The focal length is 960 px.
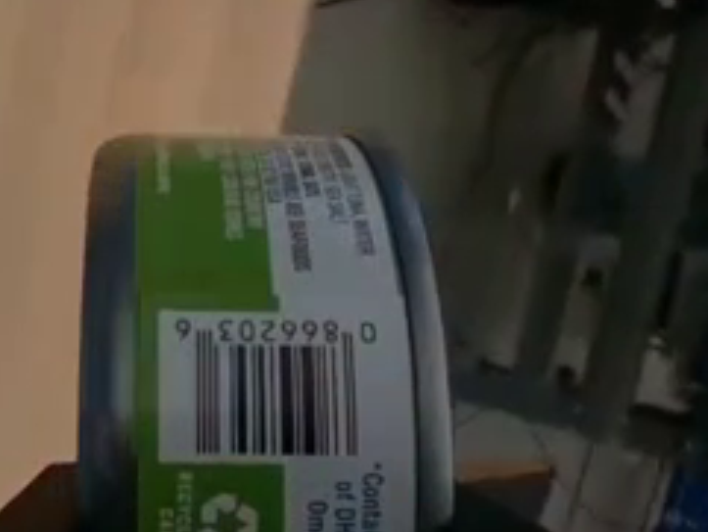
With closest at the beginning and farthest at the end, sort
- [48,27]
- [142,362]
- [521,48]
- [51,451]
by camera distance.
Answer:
[142,362], [48,27], [51,451], [521,48]

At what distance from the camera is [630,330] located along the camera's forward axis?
2.485m

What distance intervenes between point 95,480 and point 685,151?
2.551 meters

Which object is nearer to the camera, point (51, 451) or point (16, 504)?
point (16, 504)

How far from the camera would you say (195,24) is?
26.1 cm

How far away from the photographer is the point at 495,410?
2.690 m

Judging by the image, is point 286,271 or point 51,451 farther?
point 51,451

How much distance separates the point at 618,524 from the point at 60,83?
343.7 centimetres

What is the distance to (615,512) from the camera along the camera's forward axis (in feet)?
11.100

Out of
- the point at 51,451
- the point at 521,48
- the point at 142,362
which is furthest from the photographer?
the point at 521,48

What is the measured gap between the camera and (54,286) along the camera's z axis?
0.234 metres

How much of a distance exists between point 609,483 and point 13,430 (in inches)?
129.78

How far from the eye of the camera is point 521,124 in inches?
107.04

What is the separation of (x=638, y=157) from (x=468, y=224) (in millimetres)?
435

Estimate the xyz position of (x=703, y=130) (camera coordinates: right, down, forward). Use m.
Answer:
(0.793, -0.310, 2.491)

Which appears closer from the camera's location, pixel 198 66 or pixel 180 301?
pixel 180 301

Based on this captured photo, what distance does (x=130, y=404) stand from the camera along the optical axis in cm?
7.8

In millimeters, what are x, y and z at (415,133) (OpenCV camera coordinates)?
(126, -296, 2262)

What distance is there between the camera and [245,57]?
0.282 metres

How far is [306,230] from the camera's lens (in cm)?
9.0

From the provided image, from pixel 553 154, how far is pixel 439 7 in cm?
81.7

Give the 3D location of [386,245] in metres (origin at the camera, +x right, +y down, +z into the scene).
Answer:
(0.003, -0.002, 0.092)

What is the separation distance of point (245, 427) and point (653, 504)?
356.7 centimetres
